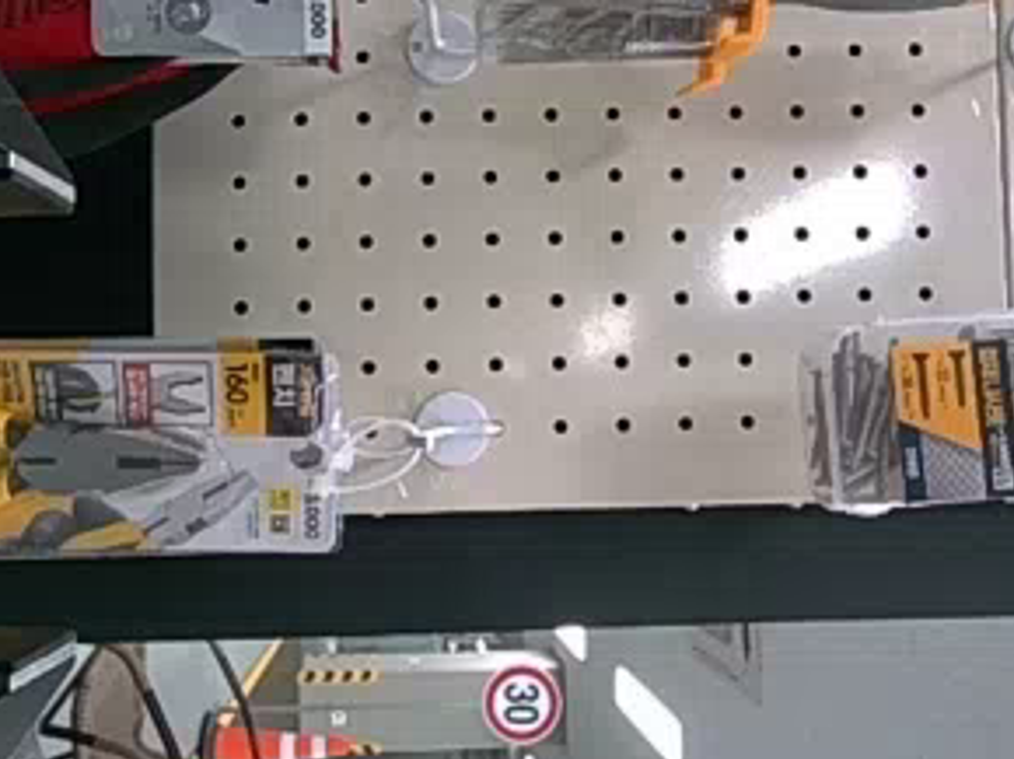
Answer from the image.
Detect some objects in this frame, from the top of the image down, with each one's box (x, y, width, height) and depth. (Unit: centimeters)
metal pegboard hook: [406, 0, 73, 84], 33.5 cm
round speed limit sign: [483, 665, 80, 80], 427.4 cm

